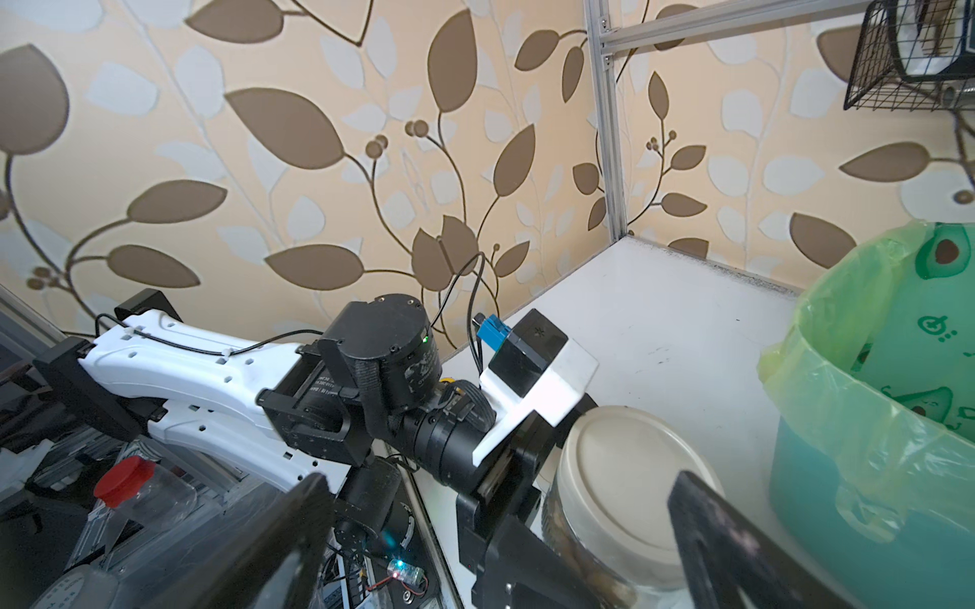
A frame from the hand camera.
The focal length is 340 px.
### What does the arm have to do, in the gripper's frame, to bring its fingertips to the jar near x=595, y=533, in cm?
Right 4.5 centimeters, down 7.0 centimeters and forward 3.2 centimeters

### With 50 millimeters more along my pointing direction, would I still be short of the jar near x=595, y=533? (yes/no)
No

